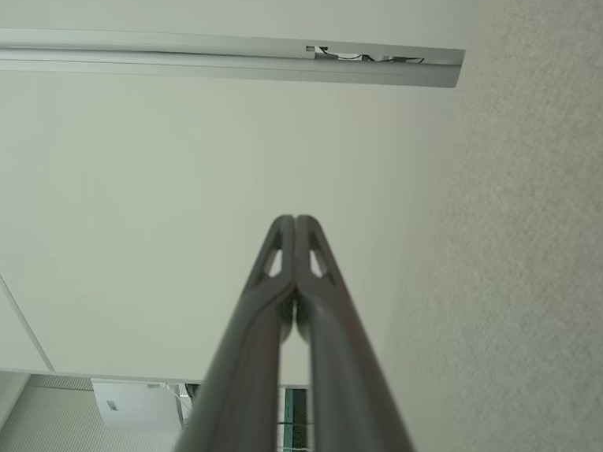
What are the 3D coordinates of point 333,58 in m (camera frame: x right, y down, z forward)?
(0.053, -0.281, 0.632)

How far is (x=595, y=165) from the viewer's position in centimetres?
17.3

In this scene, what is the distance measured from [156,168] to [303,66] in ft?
1.146

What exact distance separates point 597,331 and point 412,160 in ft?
1.978

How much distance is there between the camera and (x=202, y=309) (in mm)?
1034

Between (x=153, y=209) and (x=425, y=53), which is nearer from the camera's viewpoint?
(x=425, y=53)

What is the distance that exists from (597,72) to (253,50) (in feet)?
1.770

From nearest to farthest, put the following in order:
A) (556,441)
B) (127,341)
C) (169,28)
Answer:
(556,441) < (169,28) < (127,341)

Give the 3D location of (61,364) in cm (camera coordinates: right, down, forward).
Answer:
(-74.2, 43.1, 119.9)

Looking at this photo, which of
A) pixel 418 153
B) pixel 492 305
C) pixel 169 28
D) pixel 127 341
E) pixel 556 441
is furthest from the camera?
pixel 127 341

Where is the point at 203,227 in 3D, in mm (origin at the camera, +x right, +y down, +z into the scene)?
(-216, 3, 855)

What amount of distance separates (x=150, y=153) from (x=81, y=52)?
0.670 feet

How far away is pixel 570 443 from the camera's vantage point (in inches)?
7.35

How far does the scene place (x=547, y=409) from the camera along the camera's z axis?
20.3 centimetres

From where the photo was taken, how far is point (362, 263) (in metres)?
0.922

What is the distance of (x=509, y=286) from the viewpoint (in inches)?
9.43

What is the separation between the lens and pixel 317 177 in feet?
2.521

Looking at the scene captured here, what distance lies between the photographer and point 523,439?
0.728ft

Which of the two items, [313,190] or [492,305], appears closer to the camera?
[492,305]

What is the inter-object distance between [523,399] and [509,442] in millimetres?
34

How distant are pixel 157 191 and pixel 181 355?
0.598 metres

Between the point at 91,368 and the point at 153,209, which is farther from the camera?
the point at 91,368

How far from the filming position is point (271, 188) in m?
0.787
